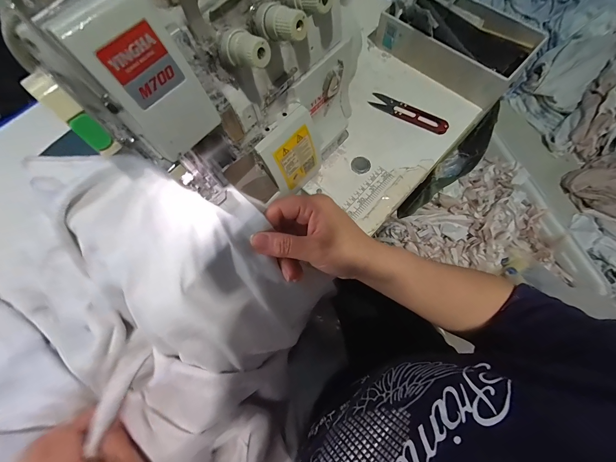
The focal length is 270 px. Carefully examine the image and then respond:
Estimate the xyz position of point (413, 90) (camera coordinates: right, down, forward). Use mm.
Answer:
(161, -215, 416)

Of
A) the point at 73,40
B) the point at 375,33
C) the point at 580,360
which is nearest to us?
the point at 73,40

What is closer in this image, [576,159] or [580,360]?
[580,360]

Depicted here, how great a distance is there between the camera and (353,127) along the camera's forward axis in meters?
0.396

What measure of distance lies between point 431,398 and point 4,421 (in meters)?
0.382

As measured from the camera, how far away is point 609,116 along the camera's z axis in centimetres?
117.1

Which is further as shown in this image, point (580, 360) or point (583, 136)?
point (583, 136)

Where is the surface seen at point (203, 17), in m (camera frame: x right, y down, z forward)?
(-0.068, -0.139, 0.178)

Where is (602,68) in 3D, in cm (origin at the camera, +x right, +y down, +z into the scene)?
(127.1, -70.2, 117.4)

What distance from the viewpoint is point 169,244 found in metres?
0.232

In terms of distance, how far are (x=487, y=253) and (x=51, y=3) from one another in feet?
2.741

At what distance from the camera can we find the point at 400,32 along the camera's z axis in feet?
1.325

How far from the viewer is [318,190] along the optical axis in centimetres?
36.4

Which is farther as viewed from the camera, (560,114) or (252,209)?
(560,114)

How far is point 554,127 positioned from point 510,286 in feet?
4.682

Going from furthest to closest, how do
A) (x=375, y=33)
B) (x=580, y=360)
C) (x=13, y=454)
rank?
(x=375, y=33)
(x=13, y=454)
(x=580, y=360)

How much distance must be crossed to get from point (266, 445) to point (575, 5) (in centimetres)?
204.1

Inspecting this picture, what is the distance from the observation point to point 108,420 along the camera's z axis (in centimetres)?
24.8

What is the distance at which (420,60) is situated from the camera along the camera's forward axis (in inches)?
16.28

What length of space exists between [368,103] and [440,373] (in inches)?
14.26

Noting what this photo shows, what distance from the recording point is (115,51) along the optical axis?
0.139 metres

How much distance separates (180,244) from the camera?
0.761ft

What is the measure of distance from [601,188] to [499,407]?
4.737 ft
